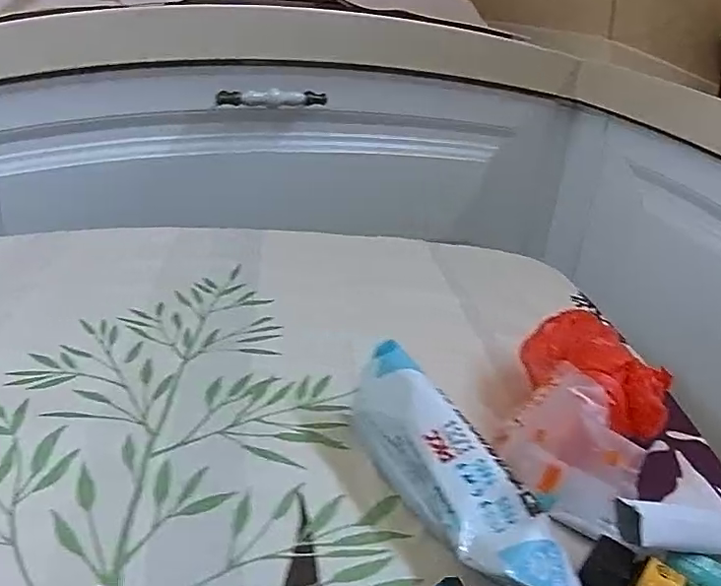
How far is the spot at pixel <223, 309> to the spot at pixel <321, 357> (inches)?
2.7 inches
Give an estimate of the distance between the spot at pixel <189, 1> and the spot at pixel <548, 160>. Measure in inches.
19.6 inches
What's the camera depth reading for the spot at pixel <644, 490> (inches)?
9.0 inches
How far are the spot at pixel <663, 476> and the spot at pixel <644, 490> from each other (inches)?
0.7 inches
